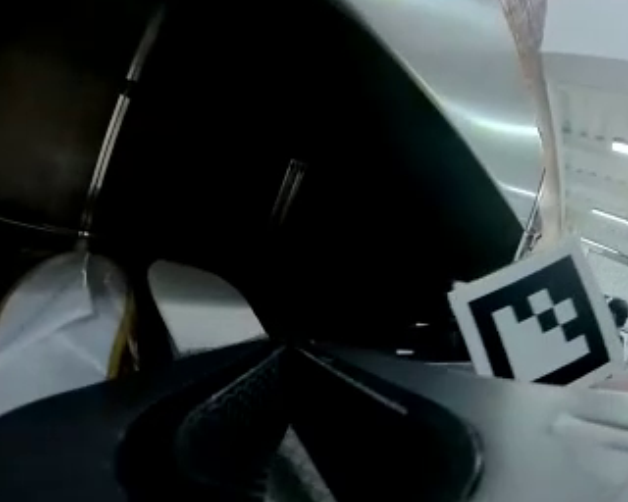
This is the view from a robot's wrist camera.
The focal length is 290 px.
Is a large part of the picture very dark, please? Yes, much of it is black.
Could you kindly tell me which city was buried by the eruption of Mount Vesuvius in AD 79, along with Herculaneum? Pompeii was buried by that eruption.
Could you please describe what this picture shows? It is a close-up view past a dark gripper, with a large black area in the middle, pale rounded shapes at the left, and a black-and-white patterned square tag at the right in front of a bright indoor space.
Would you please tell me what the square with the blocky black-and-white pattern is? It is a fiducial marker, a kind of printed tag that cameras can recognise.
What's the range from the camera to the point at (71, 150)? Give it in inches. 13
